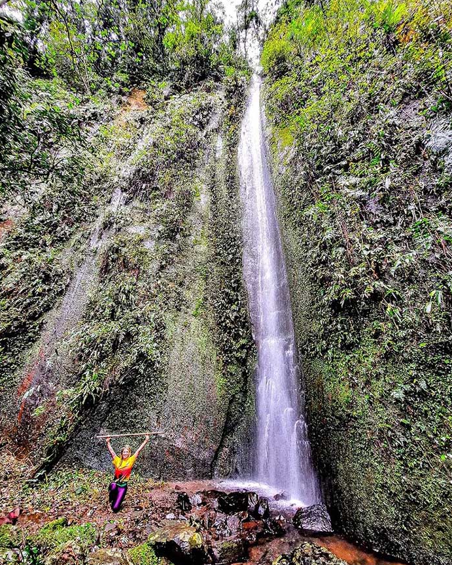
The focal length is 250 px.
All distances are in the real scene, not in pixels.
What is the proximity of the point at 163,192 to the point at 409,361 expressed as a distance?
9098 millimetres

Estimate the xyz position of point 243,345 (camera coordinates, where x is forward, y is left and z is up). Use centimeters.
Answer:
(773, -52, -195)

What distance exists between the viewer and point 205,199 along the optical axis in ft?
32.5

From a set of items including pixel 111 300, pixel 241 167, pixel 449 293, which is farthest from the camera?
pixel 241 167

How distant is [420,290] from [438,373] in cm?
135

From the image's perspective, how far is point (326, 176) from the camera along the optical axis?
22.1 ft

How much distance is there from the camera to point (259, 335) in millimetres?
7905

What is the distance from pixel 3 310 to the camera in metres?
7.28

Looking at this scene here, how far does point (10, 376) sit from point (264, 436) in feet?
23.5

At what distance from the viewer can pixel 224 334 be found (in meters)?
7.85

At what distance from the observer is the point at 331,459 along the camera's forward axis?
5.15 meters

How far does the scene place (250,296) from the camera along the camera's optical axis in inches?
331

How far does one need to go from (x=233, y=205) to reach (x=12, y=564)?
9.84 metres

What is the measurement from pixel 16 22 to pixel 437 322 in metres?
8.53

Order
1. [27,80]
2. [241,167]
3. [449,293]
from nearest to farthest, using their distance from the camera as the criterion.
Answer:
[449,293] → [27,80] → [241,167]

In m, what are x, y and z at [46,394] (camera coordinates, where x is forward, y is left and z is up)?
(6.62, 4.74, -2.97)

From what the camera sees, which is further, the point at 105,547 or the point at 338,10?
the point at 338,10

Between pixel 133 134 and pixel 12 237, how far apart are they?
679cm

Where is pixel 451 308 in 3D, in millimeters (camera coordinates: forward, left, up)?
(3973, -3567, -409)

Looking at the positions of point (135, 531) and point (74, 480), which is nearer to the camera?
point (135, 531)

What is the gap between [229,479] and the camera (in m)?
6.76

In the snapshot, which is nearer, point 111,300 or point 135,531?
point 135,531

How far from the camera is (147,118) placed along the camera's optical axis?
12.5 metres
